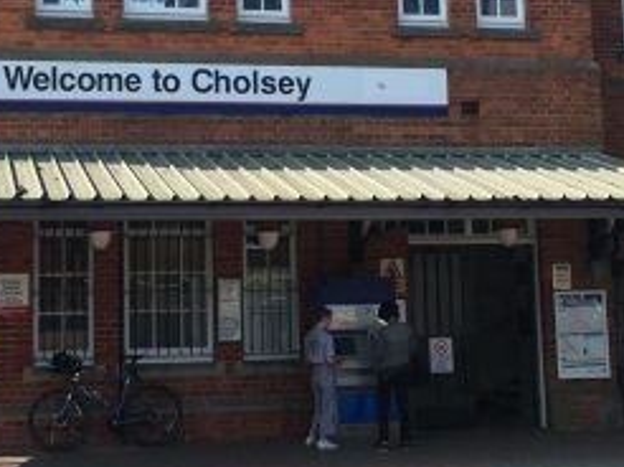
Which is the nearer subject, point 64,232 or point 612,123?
point 64,232

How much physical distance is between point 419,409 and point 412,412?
227 mm

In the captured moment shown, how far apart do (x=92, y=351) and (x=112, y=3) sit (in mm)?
3811

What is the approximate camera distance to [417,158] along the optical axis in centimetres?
1477

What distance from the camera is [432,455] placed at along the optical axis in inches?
522

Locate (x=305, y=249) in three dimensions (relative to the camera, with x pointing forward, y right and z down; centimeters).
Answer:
(1476, -8, 18)

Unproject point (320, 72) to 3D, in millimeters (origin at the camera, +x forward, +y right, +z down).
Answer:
(14853, 101, -1834)

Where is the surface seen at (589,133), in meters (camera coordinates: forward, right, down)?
(15.77, 3.30, -1.20)

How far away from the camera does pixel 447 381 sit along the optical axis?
52.0ft

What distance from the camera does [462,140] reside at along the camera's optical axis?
15285mm

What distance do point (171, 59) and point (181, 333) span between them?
302 centimetres

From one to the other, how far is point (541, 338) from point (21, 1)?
7027mm

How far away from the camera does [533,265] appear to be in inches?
611

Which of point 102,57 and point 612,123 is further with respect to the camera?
point 612,123

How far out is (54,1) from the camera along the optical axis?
562 inches

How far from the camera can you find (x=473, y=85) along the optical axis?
50.4 feet

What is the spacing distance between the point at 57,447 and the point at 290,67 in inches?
192

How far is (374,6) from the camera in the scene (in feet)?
49.6

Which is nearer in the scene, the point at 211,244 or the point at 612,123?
the point at 211,244

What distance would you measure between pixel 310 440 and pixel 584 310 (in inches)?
146

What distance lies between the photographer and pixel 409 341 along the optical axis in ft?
44.7
